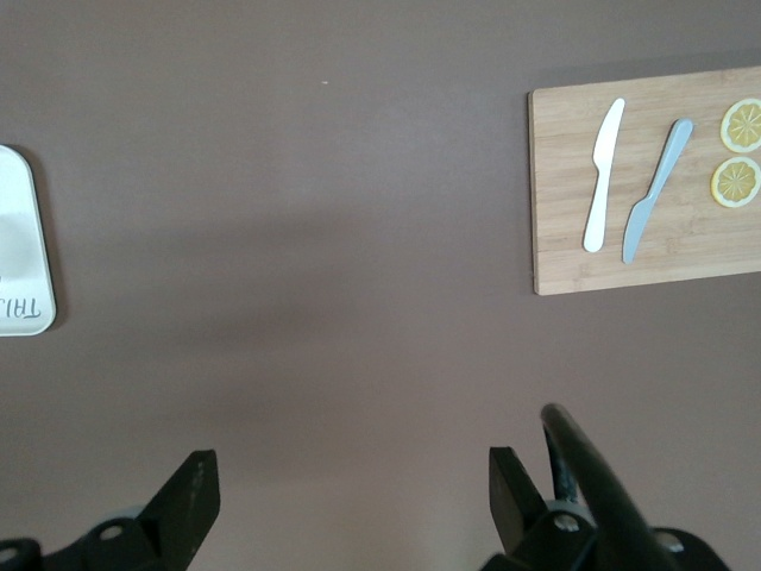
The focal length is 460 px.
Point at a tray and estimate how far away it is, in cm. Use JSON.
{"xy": [18, 238], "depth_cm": 52.9}
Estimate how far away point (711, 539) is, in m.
0.664
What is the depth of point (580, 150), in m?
0.522
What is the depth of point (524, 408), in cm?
60.5
